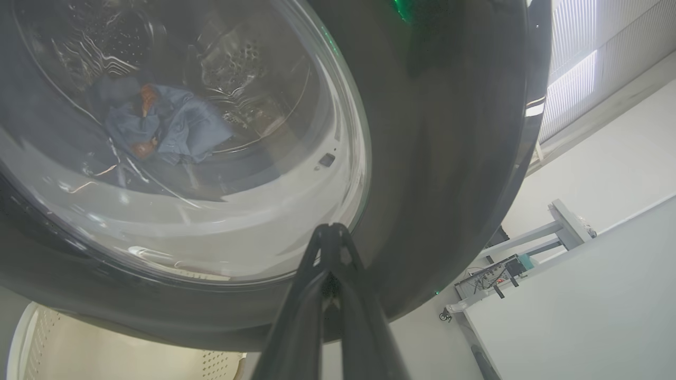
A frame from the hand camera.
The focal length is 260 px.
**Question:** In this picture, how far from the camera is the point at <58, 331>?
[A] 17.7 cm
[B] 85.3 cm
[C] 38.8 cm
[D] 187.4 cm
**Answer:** C

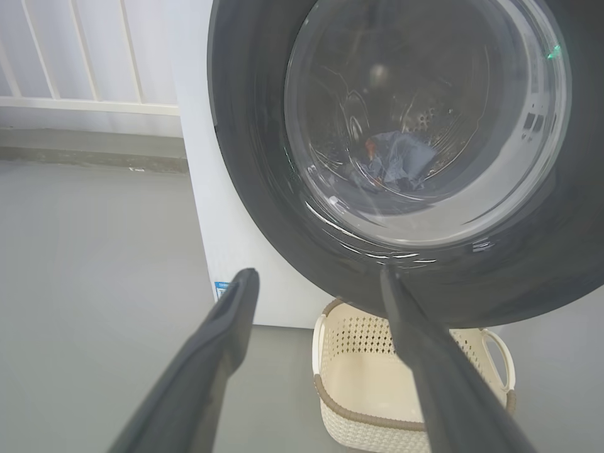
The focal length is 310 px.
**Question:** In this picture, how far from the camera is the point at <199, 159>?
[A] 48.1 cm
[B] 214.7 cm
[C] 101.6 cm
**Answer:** A

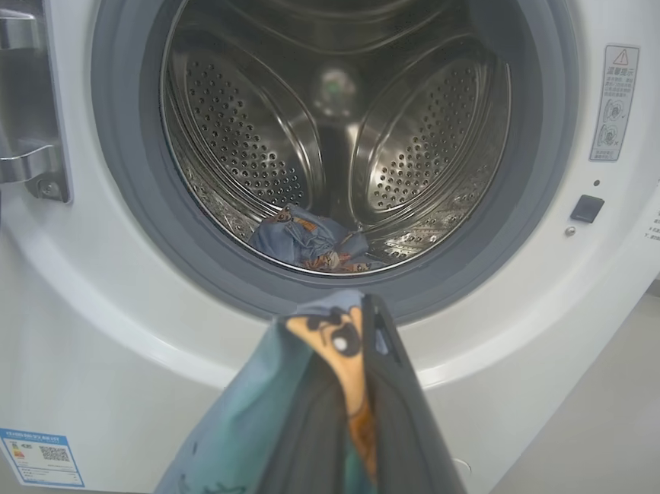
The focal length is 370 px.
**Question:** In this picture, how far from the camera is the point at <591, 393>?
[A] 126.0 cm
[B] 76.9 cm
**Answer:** B

